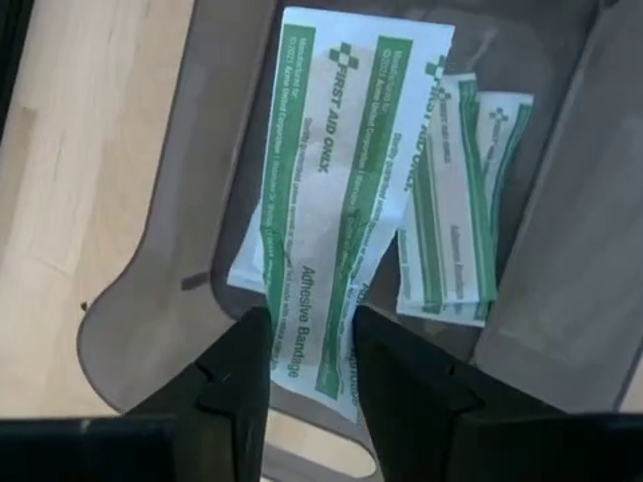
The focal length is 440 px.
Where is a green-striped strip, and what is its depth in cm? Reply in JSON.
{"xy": [391, 47], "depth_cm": 8.1}
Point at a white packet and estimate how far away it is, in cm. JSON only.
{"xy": [359, 60], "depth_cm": 8.4}
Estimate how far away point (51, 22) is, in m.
0.21
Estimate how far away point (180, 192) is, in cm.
20.0
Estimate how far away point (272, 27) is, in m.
0.18
